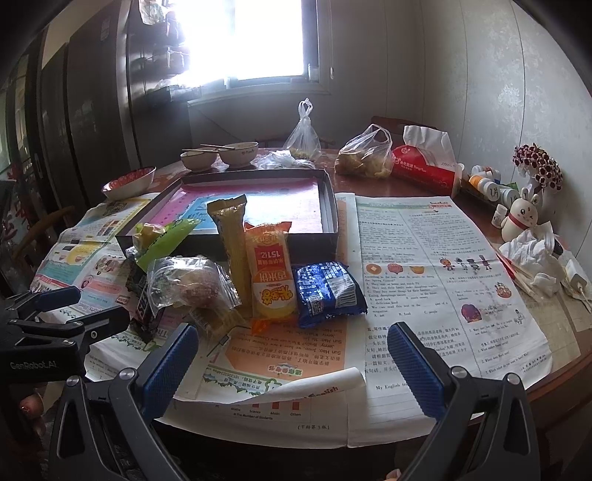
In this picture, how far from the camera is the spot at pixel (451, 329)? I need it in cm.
approximately 17.8 centimeters
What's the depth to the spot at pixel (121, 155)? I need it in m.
approximately 0.737 meters
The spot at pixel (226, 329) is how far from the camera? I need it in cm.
approximately 17.0 centimeters
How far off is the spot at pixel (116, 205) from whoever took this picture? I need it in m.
approximately 0.437 meters
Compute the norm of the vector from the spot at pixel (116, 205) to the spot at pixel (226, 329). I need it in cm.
approximately 51.6 centimeters
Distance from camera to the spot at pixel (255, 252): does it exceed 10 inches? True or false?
false
